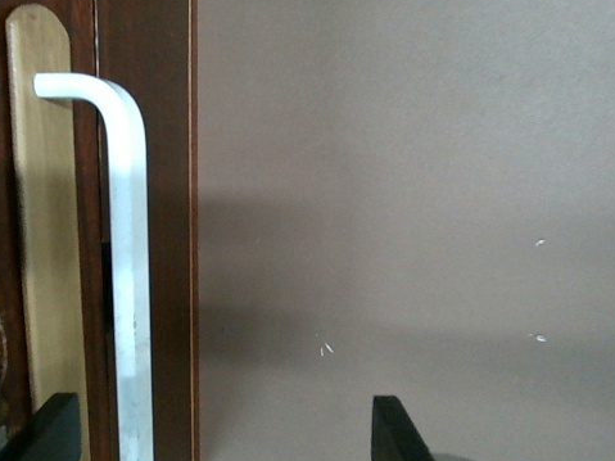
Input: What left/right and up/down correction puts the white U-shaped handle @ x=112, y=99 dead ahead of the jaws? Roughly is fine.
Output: left 3 cm / up 10 cm
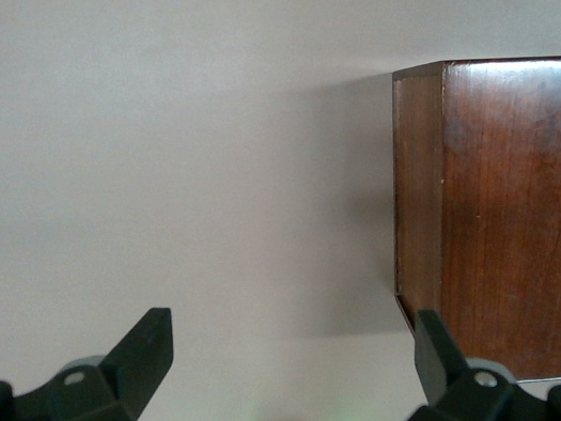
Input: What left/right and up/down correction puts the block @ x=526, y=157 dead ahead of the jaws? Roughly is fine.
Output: right 21 cm / up 6 cm
